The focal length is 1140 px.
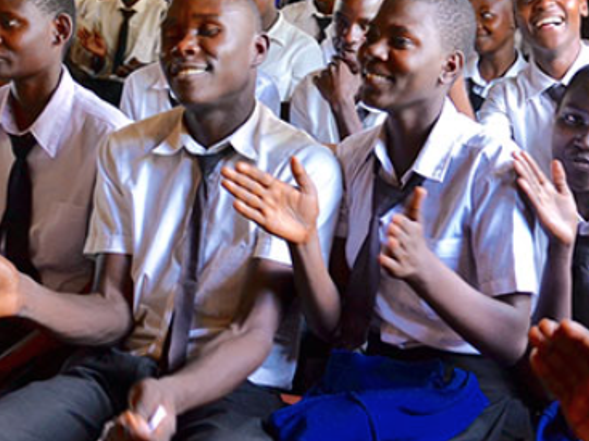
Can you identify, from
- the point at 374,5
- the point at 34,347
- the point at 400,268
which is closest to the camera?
the point at 400,268

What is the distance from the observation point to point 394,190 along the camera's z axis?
225 cm

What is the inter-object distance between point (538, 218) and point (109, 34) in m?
4.26

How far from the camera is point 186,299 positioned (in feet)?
7.14

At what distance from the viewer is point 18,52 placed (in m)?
2.63

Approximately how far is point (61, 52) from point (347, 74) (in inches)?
34.8

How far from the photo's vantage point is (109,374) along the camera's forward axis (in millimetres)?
2202

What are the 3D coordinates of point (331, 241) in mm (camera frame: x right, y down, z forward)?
(73, 42, 2277)

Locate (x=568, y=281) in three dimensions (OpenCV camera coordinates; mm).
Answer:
(497, 111, 2080)

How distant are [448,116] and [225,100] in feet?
1.48

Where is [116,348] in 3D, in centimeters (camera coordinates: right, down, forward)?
(-36, 26, 226)

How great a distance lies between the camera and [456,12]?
2.45 m

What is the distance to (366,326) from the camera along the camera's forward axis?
2184 mm

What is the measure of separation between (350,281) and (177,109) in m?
0.55

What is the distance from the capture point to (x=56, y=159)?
2.53m

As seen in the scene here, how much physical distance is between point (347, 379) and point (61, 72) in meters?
1.09

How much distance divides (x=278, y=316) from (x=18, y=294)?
0.48m

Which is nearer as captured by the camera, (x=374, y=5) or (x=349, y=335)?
(x=349, y=335)

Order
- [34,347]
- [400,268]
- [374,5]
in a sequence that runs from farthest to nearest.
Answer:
1. [374,5]
2. [34,347]
3. [400,268]

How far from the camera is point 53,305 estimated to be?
6.90 ft

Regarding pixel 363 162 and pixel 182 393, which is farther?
pixel 363 162

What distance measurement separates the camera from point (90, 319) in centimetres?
217

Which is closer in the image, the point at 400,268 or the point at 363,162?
the point at 400,268
